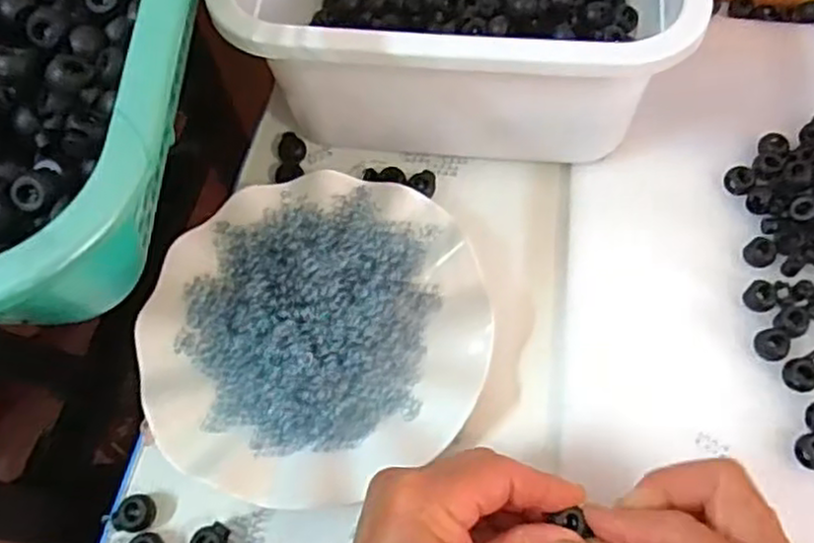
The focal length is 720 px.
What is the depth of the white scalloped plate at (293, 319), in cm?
38.8
